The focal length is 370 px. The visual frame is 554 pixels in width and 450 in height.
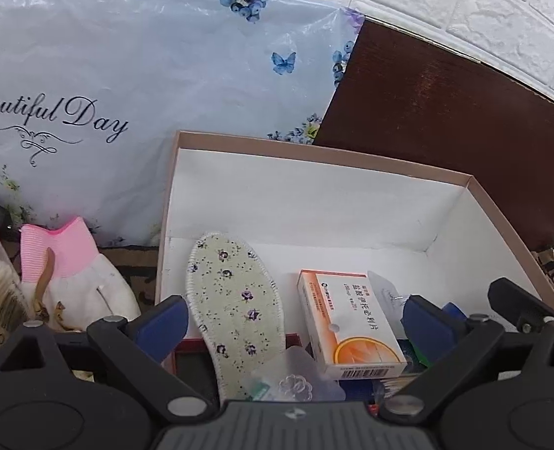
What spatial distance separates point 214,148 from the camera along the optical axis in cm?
28.2

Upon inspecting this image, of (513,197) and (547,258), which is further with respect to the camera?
(547,258)

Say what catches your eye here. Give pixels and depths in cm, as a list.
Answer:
- box (320, 159): 30.7 cm
- pale blue plastic sheet (102, 73): 22.9 cm

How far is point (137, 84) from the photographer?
242 millimetres

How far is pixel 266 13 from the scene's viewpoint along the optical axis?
0.226 m

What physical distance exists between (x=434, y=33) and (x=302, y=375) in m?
0.312

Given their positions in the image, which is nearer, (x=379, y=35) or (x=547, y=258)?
(x=379, y=35)

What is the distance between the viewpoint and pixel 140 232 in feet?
1.097

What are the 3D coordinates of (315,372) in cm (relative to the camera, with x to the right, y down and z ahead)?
(2.6, 10.4, 24.3)

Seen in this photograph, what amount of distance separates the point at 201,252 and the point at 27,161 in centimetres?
17.5

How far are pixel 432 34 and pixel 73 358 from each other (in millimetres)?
354

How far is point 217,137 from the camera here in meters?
0.277

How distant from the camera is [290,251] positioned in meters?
0.370

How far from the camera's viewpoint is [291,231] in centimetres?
36.2

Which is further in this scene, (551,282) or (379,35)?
(551,282)

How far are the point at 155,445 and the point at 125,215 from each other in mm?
295

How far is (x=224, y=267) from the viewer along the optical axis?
29.9 cm

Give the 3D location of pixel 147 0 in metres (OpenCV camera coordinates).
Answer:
(-0.089, -0.149, 0.203)
